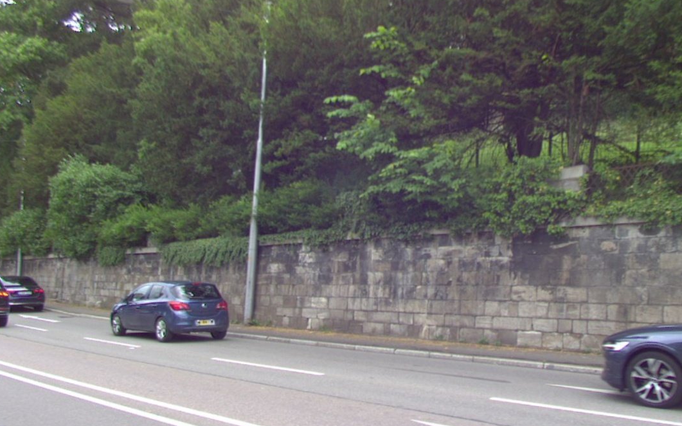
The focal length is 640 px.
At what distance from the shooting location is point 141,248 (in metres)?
25.2

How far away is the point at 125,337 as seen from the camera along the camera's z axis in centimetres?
1734

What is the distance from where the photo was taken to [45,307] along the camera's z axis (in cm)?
2726

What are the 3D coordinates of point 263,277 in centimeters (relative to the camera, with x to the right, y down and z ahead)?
(-224, 184, 1886)

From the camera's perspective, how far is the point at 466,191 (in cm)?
1348

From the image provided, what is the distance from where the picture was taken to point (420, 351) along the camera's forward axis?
12.4 m

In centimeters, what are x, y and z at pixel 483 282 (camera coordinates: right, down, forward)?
(300, 142, 1320)

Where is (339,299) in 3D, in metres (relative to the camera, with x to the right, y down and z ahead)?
(-0.01, 2.16, 16.28)

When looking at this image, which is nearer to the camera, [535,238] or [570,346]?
[570,346]

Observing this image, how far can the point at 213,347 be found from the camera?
14.7 meters

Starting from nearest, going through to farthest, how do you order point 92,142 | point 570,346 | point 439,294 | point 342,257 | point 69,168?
point 570,346 < point 439,294 < point 342,257 < point 69,168 < point 92,142

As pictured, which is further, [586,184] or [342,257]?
[342,257]

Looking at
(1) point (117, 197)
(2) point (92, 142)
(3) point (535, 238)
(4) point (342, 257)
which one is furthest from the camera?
(2) point (92, 142)

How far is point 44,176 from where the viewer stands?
3426 centimetres

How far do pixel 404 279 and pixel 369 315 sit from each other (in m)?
1.41

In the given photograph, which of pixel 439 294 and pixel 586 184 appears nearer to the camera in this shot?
pixel 586 184

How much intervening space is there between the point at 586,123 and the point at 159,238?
1582 cm

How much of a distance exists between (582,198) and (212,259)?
12.5m

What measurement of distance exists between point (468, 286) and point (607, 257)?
3.09 meters

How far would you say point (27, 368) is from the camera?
1089 centimetres

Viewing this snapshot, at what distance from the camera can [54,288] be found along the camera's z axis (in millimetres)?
33349

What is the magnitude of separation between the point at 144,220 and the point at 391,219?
41.1 feet

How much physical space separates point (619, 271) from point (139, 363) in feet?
28.3
